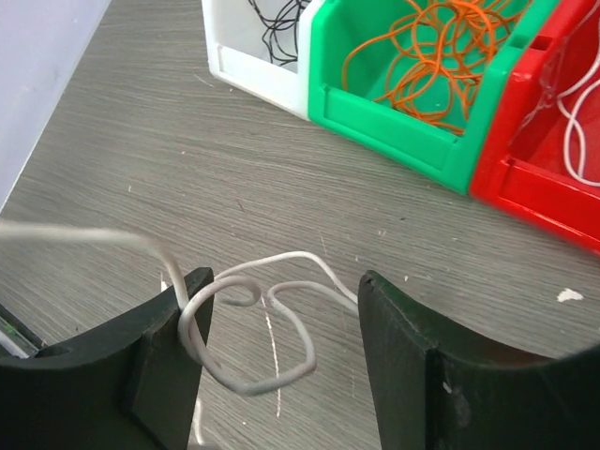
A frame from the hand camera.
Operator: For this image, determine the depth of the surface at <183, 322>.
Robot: About 11 cm from the camera.
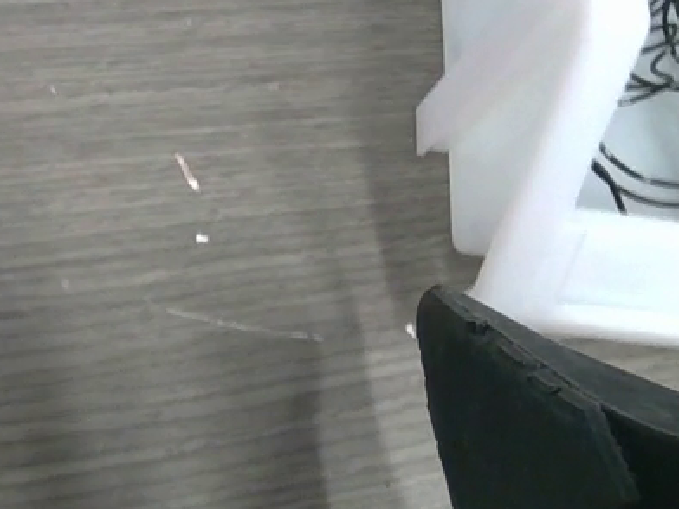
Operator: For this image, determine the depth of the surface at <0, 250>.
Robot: About 16 cm from the camera.
